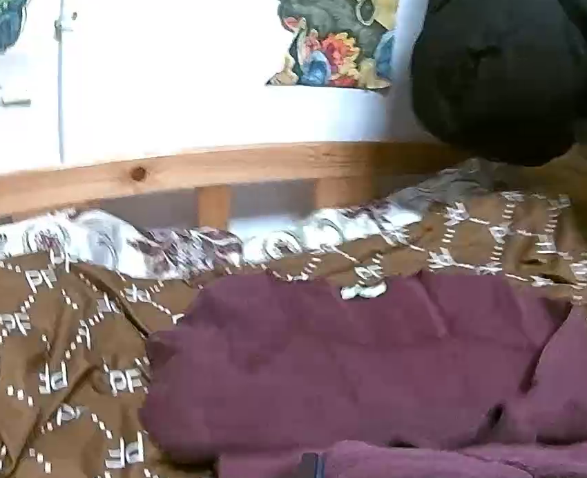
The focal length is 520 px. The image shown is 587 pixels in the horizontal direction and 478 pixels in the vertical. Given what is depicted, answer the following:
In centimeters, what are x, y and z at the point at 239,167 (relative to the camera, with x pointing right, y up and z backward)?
(-7.8, 10.6, -75.0)

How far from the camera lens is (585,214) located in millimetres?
736

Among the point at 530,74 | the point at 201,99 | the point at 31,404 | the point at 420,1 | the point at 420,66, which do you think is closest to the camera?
the point at 31,404

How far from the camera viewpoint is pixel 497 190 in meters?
0.761

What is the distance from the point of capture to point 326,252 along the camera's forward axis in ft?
2.181

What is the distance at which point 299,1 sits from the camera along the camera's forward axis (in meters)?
0.780

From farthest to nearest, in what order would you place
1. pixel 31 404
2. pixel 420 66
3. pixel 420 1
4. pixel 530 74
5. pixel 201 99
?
pixel 420 1 > pixel 201 99 > pixel 420 66 > pixel 530 74 > pixel 31 404

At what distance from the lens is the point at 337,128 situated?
870mm

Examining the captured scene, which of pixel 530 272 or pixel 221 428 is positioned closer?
pixel 221 428

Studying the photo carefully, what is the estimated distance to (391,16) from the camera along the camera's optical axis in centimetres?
85.4

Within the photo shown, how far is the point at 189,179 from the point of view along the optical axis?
721 mm

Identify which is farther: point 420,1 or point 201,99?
point 420,1

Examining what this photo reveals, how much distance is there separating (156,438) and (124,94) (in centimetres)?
51.1

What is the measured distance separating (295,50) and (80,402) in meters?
0.622

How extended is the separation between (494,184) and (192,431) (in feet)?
2.001

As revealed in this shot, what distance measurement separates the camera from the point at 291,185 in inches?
31.83

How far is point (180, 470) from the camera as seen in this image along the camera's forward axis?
0.371 metres

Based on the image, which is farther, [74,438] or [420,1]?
[420,1]

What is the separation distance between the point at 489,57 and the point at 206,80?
40.4cm

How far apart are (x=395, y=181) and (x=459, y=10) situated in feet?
1.111

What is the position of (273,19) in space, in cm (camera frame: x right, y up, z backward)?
(-3.5, 35.2, -77.4)

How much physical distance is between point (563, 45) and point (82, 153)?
25.73 inches

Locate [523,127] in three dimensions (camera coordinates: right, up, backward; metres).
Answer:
(0.291, 0.155, -0.615)
